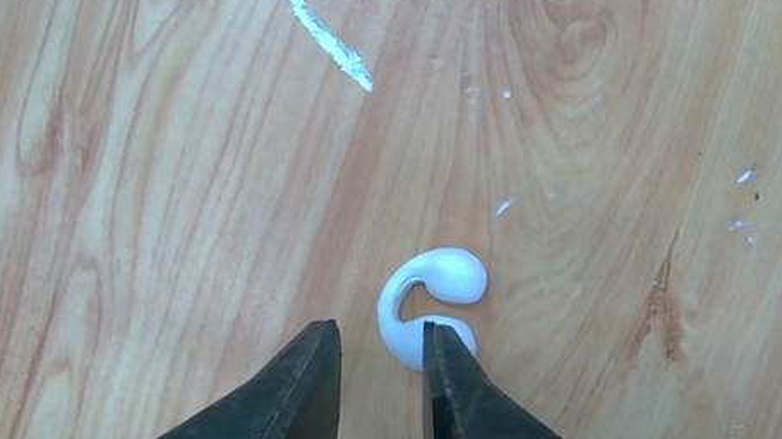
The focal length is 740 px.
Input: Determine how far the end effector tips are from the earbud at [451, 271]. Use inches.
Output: 1.0 inches
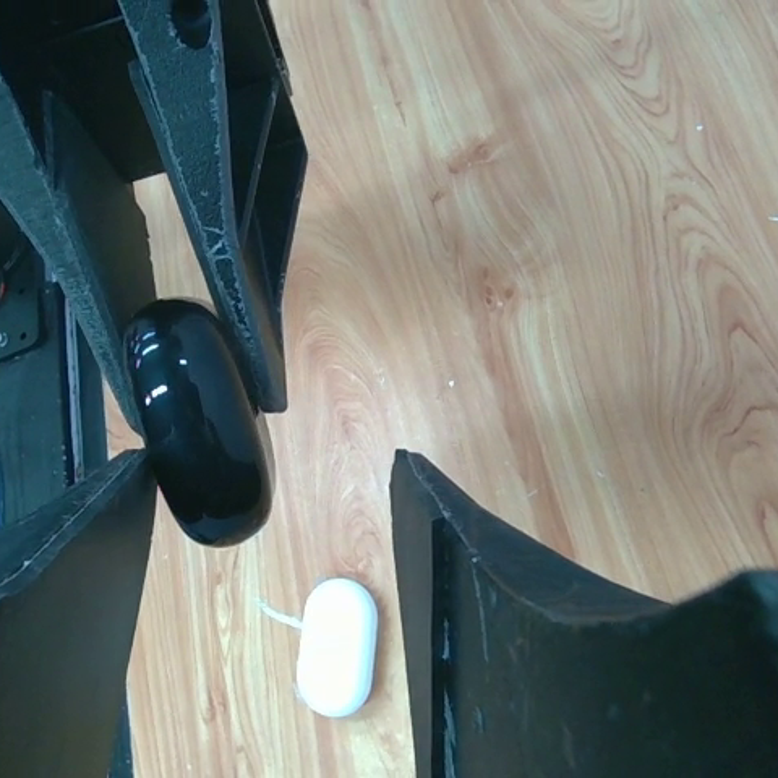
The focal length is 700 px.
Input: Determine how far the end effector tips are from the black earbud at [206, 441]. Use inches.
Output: 0.7 inches
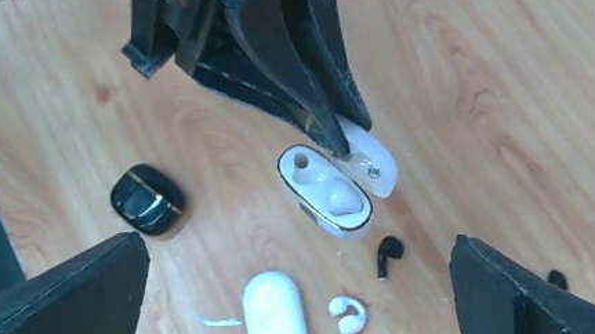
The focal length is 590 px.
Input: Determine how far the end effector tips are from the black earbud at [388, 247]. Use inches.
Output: 11.2 inches
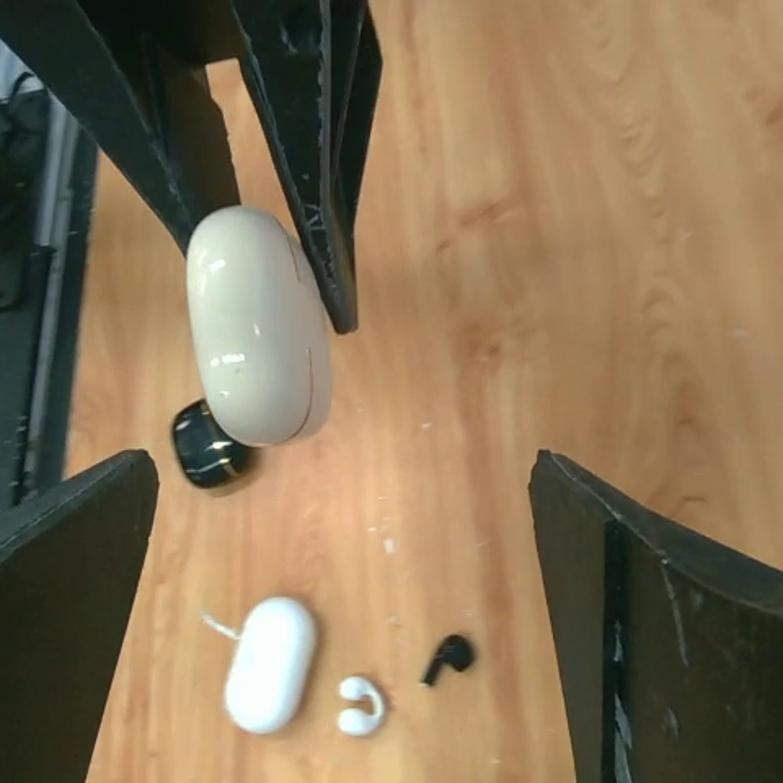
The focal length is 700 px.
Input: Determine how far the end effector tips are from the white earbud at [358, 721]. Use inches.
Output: 9.6 inches
